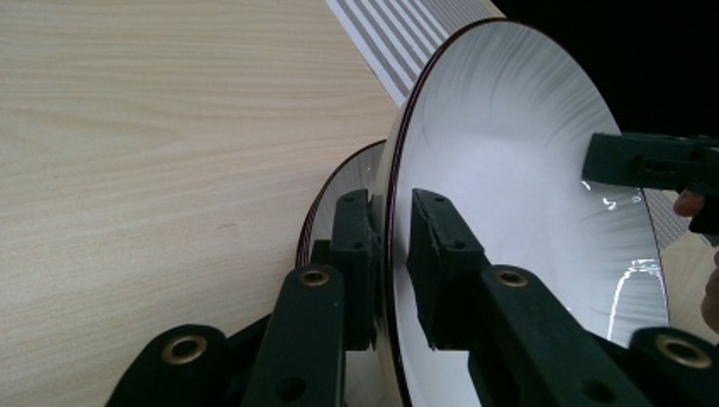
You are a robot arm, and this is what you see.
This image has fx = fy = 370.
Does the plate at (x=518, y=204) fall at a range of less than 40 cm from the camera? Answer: Yes.
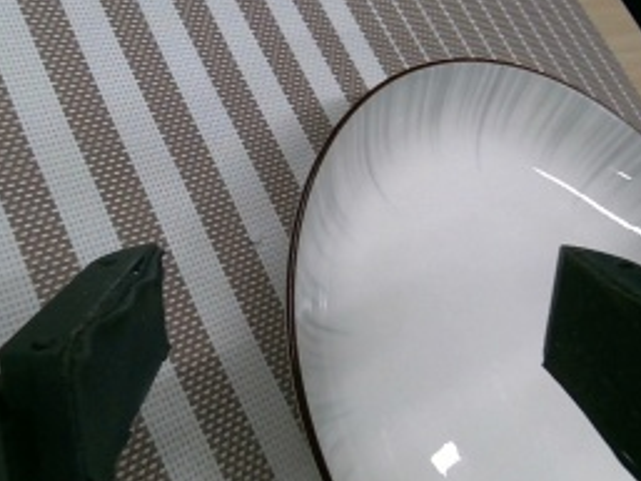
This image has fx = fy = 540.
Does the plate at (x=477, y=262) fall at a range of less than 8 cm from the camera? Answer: No.
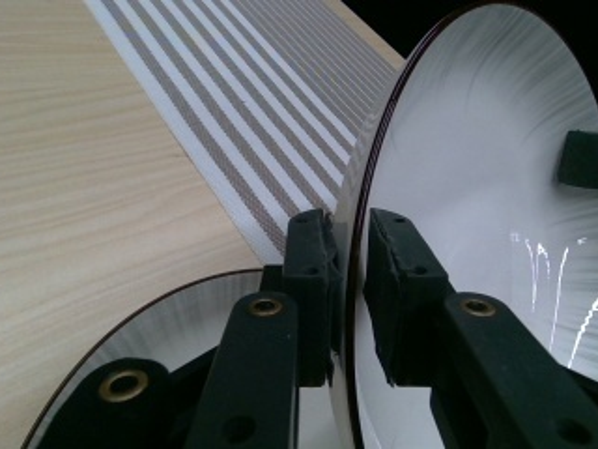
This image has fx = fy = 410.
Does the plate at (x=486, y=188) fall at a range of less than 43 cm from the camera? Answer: Yes.
